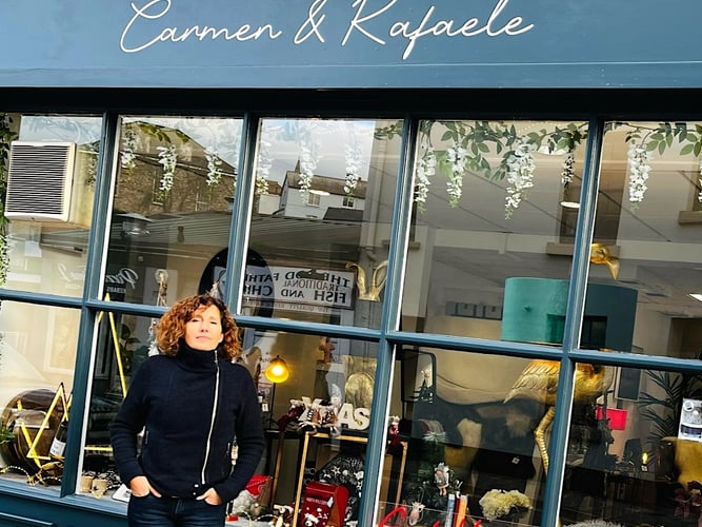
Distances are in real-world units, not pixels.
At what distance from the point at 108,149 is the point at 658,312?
2.81m

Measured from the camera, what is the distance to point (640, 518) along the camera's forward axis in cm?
397

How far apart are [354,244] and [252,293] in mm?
560

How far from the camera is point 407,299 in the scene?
4196mm

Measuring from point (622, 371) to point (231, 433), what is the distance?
1.66 metres

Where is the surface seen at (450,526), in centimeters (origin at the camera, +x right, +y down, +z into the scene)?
(45, 119, 418)

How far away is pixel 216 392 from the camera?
3612mm

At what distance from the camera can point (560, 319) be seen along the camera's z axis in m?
3.96

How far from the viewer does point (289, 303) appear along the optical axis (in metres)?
4.58

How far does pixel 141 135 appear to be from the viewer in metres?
4.81

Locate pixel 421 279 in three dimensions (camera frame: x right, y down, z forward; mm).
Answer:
(327, 76, 4274)

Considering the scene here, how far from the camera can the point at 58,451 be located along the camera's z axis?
4819 millimetres

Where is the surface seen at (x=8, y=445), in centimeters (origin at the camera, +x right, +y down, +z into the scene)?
(-186, 99, 502)

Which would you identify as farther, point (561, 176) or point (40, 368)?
point (40, 368)

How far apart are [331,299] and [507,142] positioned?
3.80ft

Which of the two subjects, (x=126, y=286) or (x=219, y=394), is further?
(x=126, y=286)

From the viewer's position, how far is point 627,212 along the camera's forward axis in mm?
4009

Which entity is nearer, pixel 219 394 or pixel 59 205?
pixel 219 394

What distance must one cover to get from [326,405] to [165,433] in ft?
4.00

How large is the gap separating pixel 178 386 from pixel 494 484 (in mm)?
1575

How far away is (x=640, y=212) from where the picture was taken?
13.2 feet
